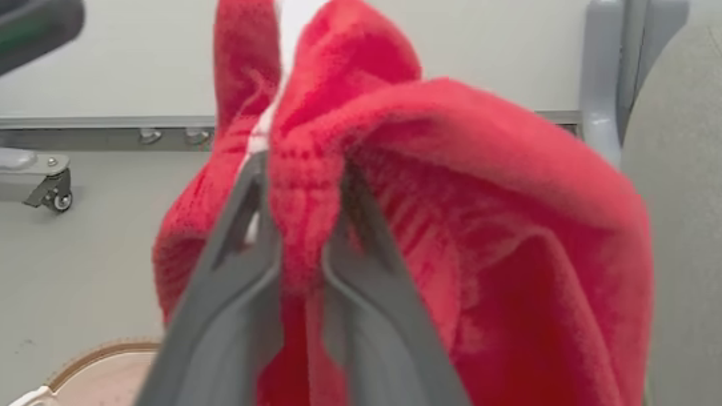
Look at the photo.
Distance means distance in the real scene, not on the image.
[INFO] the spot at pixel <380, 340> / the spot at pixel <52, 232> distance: 940 mm
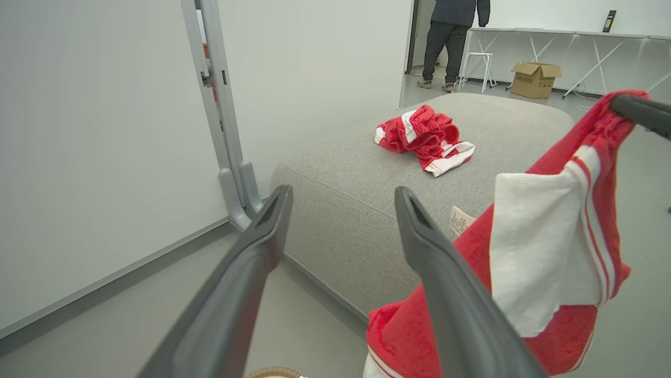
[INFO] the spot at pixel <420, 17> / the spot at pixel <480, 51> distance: 1292 mm
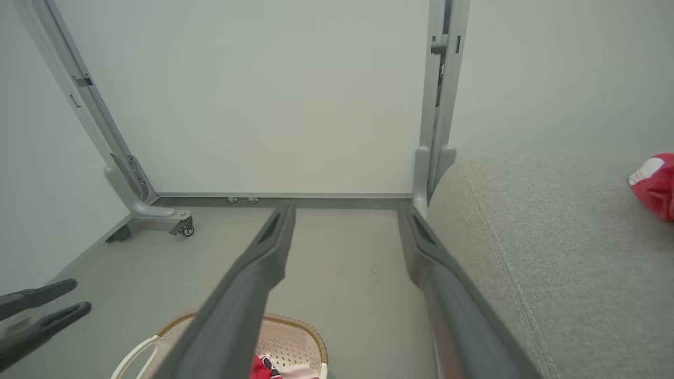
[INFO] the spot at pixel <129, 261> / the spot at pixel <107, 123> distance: 443 mm
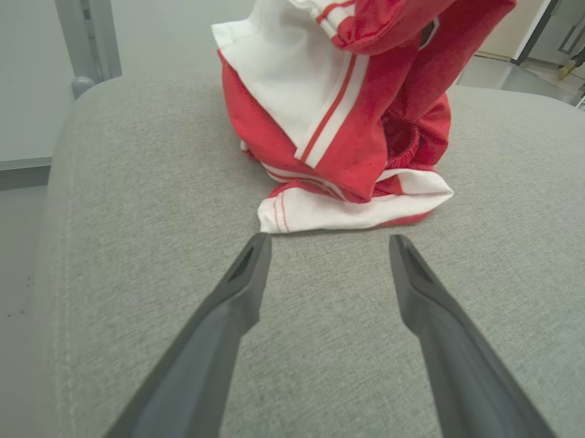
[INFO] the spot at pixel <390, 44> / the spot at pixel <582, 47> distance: 4820 mm
